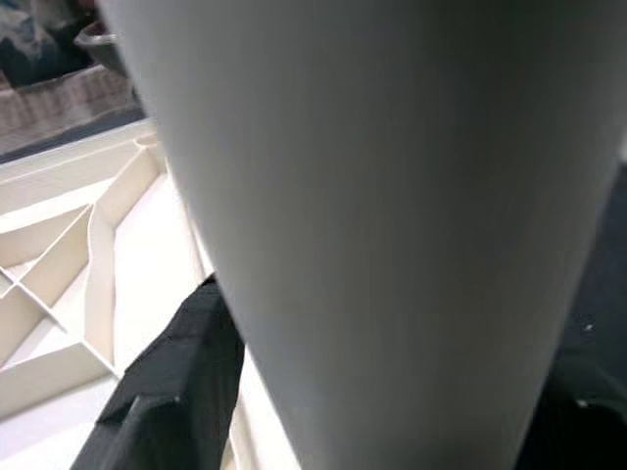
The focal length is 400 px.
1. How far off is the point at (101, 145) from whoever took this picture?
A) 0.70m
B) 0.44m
B
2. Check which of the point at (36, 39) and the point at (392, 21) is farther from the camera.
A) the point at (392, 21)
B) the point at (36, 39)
B
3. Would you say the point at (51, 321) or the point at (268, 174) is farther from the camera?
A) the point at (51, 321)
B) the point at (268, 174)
A
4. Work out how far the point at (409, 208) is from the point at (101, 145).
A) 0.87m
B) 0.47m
B
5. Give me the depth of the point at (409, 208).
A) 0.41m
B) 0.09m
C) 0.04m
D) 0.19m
C
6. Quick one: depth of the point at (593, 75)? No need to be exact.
0.04m
